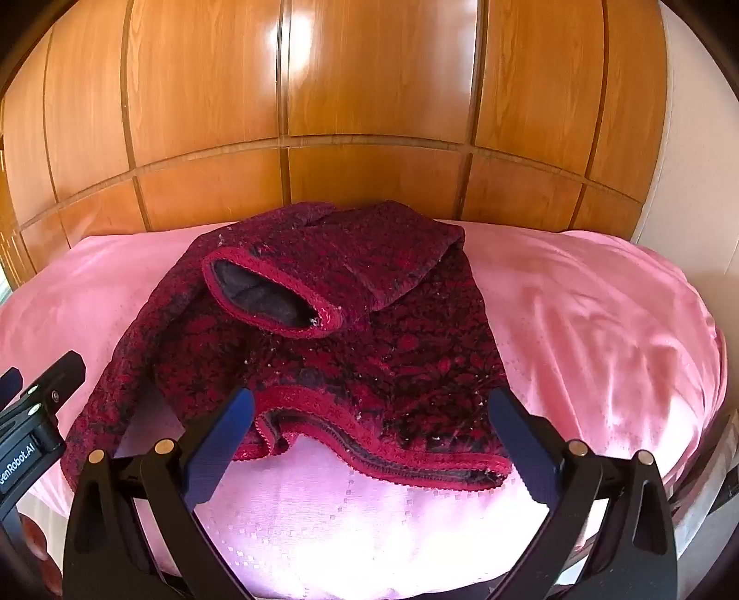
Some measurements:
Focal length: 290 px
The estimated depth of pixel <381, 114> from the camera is 19.0 inches.
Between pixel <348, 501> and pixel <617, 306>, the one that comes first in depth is pixel <348, 501>.
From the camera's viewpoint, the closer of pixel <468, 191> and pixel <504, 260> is pixel <504, 260>.
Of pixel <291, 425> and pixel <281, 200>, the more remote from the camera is pixel <281, 200>.
